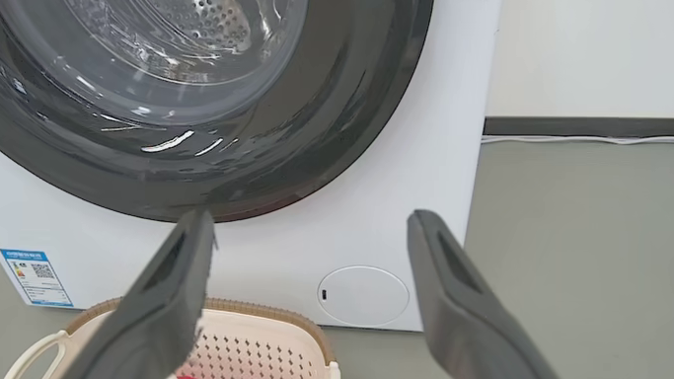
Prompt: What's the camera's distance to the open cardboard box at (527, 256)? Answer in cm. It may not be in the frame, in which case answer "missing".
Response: missing

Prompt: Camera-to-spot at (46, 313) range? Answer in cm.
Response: Depth: 70.8 cm.

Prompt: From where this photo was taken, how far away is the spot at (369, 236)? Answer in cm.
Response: The camera is 54.9 cm from the spot at (369, 236).

